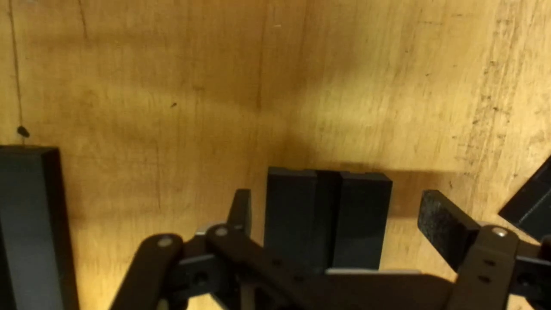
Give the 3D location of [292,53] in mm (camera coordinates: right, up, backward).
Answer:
(8, 51, -157)

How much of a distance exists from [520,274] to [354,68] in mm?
109

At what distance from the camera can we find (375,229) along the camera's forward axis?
6.51 inches

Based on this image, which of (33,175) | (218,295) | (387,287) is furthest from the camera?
(33,175)

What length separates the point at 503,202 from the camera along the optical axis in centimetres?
17.8

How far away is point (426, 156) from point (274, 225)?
9.0 centimetres

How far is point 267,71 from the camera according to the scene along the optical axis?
0.522 feet

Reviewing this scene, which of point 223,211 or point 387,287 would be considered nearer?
point 387,287

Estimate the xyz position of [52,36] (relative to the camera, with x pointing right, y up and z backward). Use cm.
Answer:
(-10.9, 5.9, -15.4)

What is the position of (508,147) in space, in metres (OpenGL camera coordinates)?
(0.124, 0.005, -0.170)

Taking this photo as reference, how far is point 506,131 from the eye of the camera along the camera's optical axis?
0.549 feet

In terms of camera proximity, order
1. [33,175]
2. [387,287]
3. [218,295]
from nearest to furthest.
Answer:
1. [387,287]
2. [218,295]
3. [33,175]

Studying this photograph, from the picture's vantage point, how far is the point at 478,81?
0.16 meters

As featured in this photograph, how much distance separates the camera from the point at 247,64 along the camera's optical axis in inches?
6.23

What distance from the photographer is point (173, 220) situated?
0.591 feet

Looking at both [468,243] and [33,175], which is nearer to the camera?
[468,243]

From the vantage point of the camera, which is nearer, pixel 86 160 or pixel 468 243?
pixel 468 243

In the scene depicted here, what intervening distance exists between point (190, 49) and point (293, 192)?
0.288 ft

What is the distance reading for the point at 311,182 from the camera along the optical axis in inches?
6.22

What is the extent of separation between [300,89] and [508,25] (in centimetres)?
10.5

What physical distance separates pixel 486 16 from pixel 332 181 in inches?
4.30

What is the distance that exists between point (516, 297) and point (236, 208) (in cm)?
18.7

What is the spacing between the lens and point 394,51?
15.7 cm
